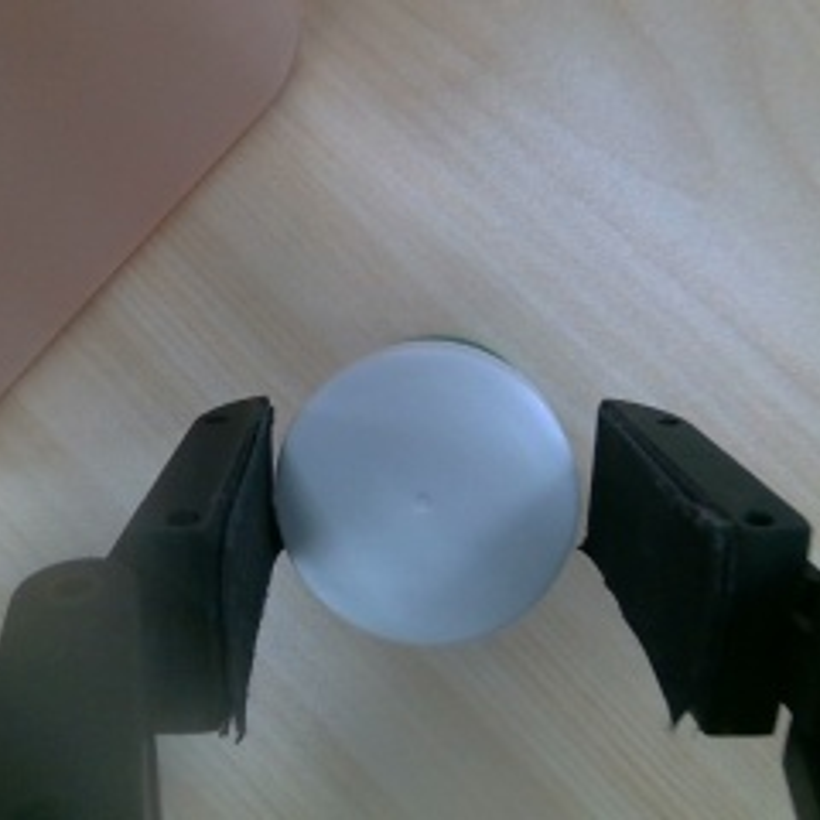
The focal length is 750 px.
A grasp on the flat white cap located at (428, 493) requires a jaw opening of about 3.4 centimeters.
